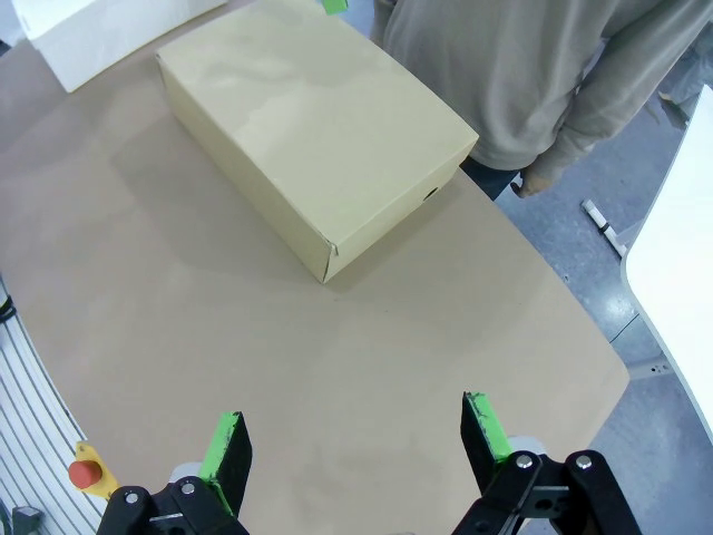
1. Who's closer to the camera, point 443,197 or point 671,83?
point 443,197
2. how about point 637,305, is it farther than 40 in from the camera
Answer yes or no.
No
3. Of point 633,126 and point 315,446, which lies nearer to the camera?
point 315,446
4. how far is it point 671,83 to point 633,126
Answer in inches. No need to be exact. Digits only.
42
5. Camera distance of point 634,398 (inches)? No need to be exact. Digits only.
57
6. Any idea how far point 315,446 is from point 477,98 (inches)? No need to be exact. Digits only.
21
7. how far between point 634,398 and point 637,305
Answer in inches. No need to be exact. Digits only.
51
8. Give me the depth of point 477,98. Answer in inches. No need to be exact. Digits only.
22
